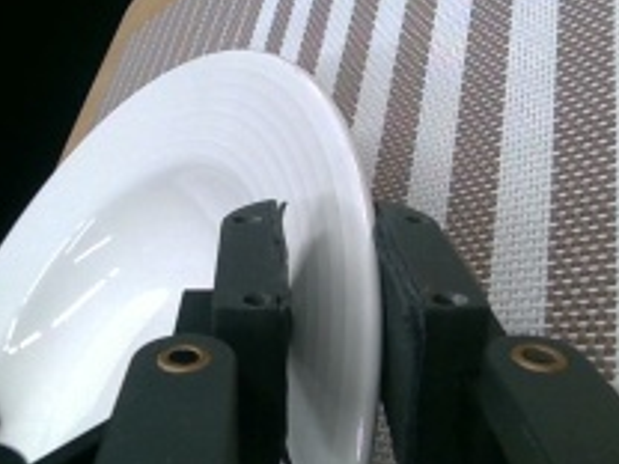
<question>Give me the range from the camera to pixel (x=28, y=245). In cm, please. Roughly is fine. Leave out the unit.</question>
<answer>22</answer>
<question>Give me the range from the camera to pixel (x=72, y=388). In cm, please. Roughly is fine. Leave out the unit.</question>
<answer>21</answer>
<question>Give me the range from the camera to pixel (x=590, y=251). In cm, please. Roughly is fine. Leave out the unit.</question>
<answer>11</answer>
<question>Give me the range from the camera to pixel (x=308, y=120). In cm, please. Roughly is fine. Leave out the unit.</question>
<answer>11</answer>
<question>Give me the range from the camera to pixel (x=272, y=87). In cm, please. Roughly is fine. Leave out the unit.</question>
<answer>13</answer>
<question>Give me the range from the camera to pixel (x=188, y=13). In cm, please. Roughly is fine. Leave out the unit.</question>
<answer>32</answer>
